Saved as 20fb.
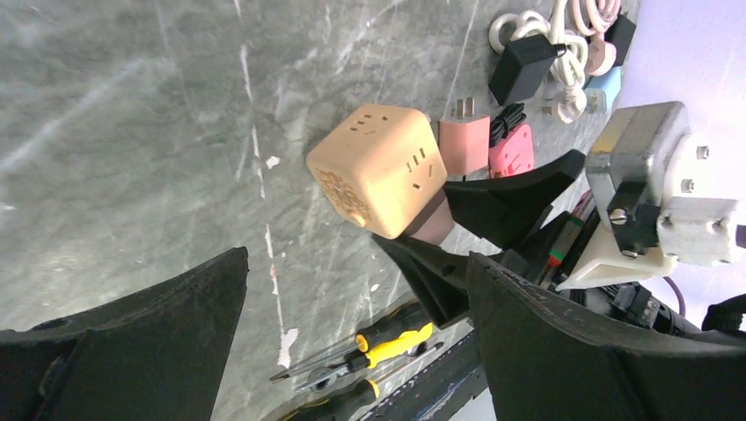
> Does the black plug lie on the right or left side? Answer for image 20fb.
Right.
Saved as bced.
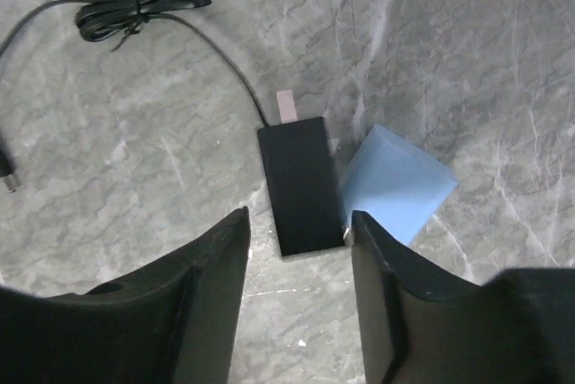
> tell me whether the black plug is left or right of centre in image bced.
Left.
